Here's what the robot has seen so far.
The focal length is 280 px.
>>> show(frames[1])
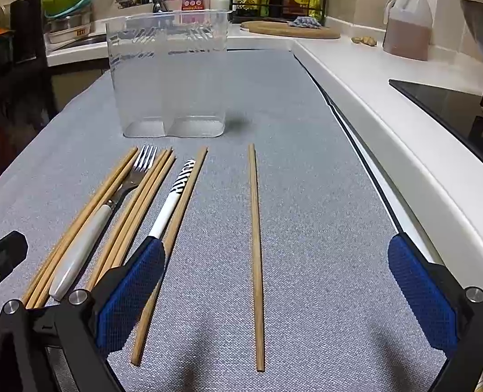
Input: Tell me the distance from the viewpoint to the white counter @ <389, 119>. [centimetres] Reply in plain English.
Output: Seen from the camera, the white counter @ <389, 119> lies at a depth of 26.8cm.
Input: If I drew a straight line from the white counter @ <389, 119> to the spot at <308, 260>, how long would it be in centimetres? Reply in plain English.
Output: A straight line from the white counter @ <389, 119> to the spot at <308, 260> would be 18.8cm long.
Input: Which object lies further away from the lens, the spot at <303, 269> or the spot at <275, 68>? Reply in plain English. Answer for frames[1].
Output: Between the spot at <303, 269> and the spot at <275, 68>, the greater distance from the camera belongs to the spot at <275, 68>.
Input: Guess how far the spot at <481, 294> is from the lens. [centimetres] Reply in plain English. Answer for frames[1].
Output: Measured from the camera, the spot at <481, 294> is 5.9cm away.
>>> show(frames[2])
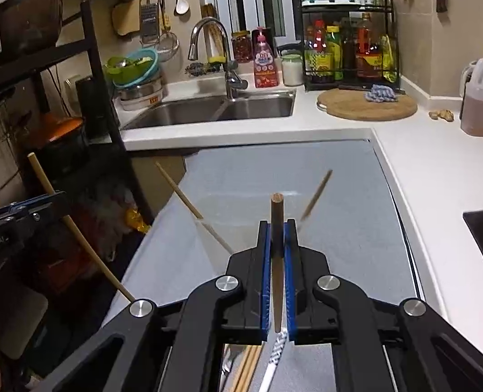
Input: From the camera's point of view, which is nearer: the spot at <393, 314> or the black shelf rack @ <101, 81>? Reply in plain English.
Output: Between the spot at <393, 314> and the black shelf rack @ <101, 81>, the one that comes first in depth is the spot at <393, 314>.
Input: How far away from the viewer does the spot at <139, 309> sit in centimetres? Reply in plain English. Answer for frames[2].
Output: Looking through the camera, the spot at <139, 309> is about 7.3cm away.
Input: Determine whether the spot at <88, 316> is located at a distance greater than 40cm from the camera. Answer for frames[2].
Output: Yes.
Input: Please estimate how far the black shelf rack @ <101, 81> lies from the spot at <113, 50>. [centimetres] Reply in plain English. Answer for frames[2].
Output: Measured point to point, the black shelf rack @ <101, 81> and the spot at <113, 50> are 67.5cm apart.
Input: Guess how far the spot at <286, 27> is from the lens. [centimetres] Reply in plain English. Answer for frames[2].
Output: Seen from the camera, the spot at <286, 27> lies at a depth of 114.9cm.
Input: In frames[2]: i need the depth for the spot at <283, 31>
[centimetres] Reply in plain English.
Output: From the lens, the spot at <283, 31> is about 116.5cm away.
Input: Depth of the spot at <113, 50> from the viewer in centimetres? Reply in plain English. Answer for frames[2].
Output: The range from the camera to the spot at <113, 50> is 123.8cm.
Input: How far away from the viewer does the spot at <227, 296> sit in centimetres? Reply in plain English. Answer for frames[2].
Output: The spot at <227, 296> has a depth from the camera of 8.0cm.
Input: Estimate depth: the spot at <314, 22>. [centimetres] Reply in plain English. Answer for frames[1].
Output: The distance from the camera to the spot at <314, 22> is 79.5cm.
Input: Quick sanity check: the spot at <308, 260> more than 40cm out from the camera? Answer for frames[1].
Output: No.
